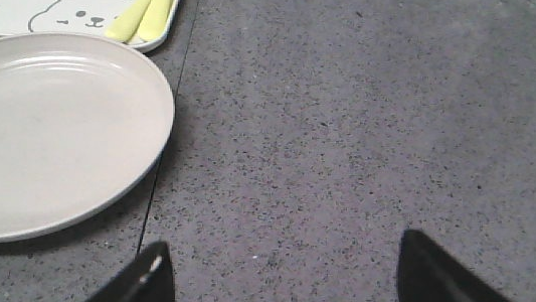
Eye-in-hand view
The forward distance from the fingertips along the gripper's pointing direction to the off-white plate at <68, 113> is 26.9 cm.
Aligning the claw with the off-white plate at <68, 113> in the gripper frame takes 17.0 cm left and 4.7 cm down.
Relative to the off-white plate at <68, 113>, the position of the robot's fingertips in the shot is lower.
